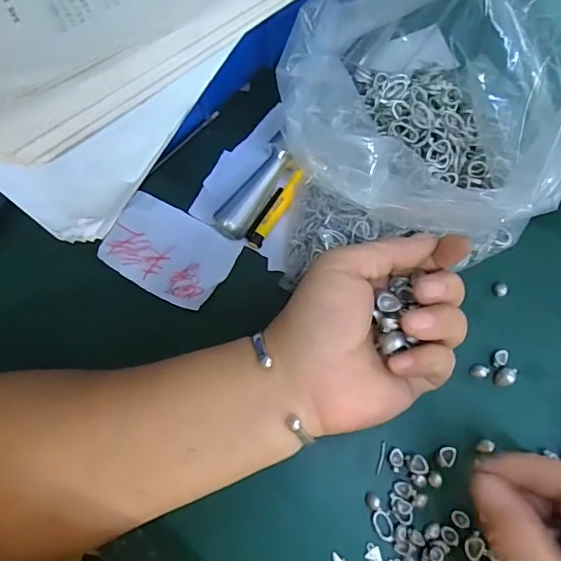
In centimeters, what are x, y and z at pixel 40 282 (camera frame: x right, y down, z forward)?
(-15.1, 0.1, 30.2)

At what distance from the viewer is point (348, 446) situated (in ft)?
0.904

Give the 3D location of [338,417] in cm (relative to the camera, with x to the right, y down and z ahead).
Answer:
(2.7, 6.3, 22.1)

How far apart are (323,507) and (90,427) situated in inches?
5.30

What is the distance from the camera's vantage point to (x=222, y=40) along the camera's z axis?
20.6cm

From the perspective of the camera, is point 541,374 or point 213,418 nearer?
point 213,418

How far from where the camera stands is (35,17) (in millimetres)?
207

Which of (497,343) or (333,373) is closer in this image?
(333,373)

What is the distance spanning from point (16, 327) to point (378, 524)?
9.70 inches

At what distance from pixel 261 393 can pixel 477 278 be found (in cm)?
16.2

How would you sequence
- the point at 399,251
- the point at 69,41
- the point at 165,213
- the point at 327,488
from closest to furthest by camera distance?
1. the point at 69,41
2. the point at 399,251
3. the point at 327,488
4. the point at 165,213

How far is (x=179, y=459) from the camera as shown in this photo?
21.6 cm

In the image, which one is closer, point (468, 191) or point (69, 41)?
point (69, 41)

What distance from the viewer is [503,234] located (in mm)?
287

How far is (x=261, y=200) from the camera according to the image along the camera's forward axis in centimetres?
28.8

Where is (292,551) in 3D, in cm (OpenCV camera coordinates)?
(0.6, 14.8, 26.3)

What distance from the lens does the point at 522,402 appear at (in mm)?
282

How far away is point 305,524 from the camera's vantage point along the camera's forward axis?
0.265 m

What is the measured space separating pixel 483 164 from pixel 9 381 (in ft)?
0.916

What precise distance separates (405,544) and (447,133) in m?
0.228

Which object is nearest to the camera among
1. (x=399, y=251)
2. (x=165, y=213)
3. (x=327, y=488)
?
(x=399, y=251)

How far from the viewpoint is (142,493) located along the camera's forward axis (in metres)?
0.219

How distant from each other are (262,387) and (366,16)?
20.5cm
